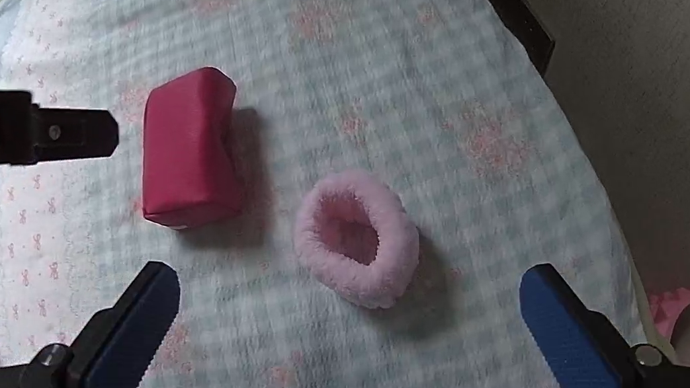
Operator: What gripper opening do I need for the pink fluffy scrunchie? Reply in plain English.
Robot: Looks like 6.9 cm.
